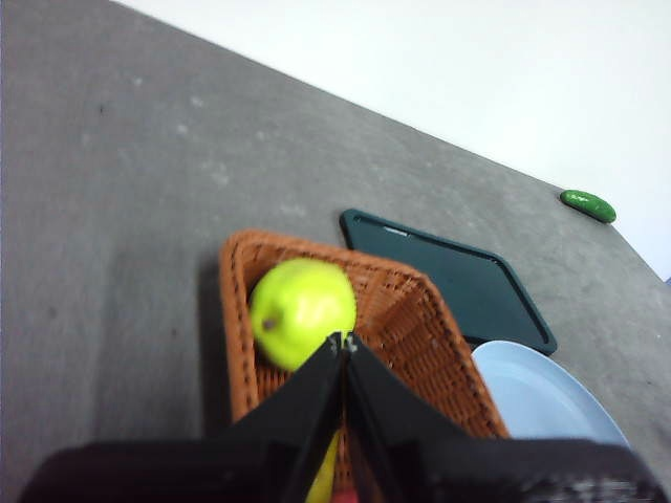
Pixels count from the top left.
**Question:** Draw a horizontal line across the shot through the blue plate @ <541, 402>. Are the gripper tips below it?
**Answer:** Nope.

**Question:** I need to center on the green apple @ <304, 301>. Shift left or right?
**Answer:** left

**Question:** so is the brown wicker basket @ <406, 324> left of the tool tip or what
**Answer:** Nope.

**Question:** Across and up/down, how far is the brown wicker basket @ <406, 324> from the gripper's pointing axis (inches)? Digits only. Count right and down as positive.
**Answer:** 2.1, 5.1

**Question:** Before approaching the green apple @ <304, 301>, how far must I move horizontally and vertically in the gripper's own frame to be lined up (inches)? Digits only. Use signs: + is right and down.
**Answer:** -0.9, 2.4

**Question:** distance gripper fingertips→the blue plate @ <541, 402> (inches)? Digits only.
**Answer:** 16.5

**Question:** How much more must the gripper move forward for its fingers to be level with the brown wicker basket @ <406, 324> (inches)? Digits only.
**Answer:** 9.7

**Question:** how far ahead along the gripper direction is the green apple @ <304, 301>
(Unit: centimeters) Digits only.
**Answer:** 15.1

